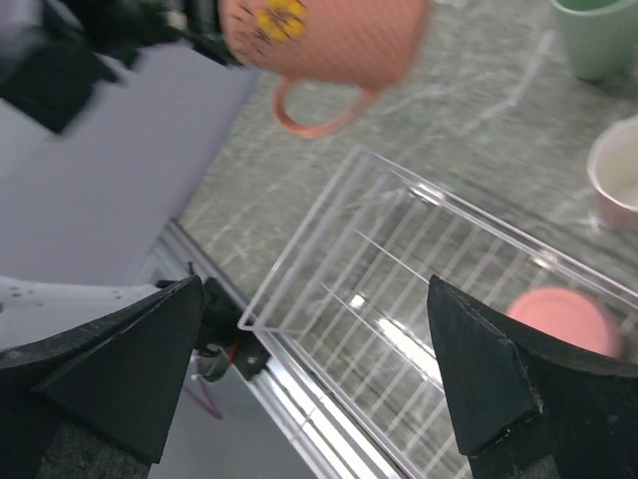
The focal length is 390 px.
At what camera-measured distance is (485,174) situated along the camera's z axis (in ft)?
1.577

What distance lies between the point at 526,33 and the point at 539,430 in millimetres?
556

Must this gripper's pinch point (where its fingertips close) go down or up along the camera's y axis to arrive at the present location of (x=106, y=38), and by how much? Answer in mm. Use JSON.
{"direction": "up", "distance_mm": 173}

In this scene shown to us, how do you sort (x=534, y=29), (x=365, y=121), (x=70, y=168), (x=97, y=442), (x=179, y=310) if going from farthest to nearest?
(x=70, y=168), (x=365, y=121), (x=534, y=29), (x=179, y=310), (x=97, y=442)

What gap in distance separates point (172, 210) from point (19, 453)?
799 mm

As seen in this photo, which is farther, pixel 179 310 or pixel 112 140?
pixel 112 140

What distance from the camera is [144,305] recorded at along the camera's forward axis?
0.362ft

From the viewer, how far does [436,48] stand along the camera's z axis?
0.560m

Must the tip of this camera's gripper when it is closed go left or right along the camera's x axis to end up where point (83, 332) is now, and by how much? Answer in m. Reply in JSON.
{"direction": "left", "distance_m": 0.052}

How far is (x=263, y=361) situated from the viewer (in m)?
0.599

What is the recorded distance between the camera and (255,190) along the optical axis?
0.701 meters

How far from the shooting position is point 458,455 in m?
0.428

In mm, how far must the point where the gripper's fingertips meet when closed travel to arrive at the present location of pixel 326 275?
430

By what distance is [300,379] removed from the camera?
56.0 centimetres

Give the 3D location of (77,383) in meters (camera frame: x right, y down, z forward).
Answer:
(-0.049, 0.029, 0.077)

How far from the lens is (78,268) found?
29.36 inches

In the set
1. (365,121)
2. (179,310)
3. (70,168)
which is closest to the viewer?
(179,310)

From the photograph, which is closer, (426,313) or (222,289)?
(426,313)

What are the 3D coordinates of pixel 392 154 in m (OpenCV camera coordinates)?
(0.094, -0.119, 0.562)

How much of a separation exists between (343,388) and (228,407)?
21.7 cm

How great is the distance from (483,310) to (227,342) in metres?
0.574

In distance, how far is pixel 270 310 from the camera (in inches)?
23.80

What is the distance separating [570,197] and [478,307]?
392 millimetres

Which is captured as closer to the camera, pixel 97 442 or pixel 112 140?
pixel 97 442

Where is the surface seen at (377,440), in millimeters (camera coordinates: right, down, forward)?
(63, 250, 480)

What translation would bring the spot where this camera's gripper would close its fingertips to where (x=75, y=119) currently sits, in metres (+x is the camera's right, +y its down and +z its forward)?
(-0.191, -0.110, 0.153)

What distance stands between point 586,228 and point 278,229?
42.8 cm
